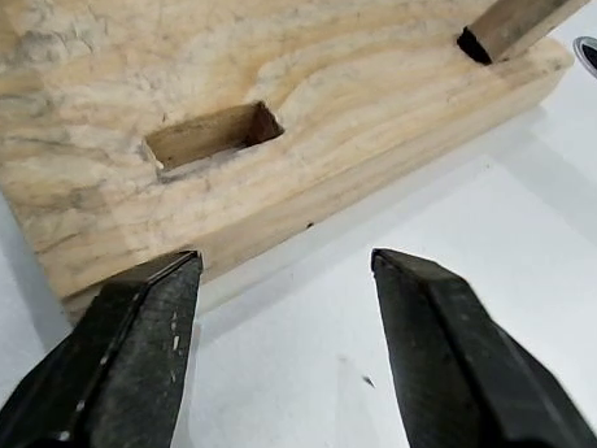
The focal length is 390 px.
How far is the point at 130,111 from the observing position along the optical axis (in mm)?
109

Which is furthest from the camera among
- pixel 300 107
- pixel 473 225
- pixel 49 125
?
pixel 473 225

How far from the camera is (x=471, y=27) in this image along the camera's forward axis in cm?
16.7

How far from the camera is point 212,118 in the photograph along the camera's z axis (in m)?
0.12

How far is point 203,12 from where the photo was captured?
13.5cm

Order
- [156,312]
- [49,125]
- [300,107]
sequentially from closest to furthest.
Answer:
[156,312] < [49,125] < [300,107]

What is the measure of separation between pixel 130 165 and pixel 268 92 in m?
0.05

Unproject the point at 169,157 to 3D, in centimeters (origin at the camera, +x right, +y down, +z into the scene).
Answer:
(-3.8, -2.0, 11.6)

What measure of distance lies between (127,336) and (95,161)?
0.183ft

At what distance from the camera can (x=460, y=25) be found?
7.02 inches

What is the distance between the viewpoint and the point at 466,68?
163 mm

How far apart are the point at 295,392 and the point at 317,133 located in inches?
2.99

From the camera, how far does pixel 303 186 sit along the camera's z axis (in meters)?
0.11

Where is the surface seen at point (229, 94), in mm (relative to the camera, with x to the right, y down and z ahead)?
(-21, -39, 121)

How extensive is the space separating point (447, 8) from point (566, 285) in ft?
0.42

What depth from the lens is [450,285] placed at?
0.238 feet

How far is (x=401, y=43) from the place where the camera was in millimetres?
158

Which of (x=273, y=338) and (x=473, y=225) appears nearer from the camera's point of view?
(x=273, y=338)

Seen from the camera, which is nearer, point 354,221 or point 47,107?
point 47,107

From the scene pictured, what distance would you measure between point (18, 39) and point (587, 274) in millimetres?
213

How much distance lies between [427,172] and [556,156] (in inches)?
3.14

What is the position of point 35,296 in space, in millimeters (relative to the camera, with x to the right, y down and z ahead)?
(-69, 19, 101)

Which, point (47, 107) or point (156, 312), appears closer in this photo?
point (156, 312)
